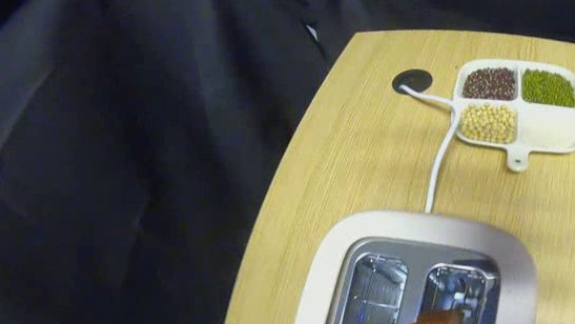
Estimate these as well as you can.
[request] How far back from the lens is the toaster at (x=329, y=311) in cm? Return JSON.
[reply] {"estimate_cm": 17.1}
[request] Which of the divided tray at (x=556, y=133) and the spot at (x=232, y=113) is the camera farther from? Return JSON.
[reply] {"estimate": "spot at (x=232, y=113)"}
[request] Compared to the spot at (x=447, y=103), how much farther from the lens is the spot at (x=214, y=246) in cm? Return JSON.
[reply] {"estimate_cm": 43.0}
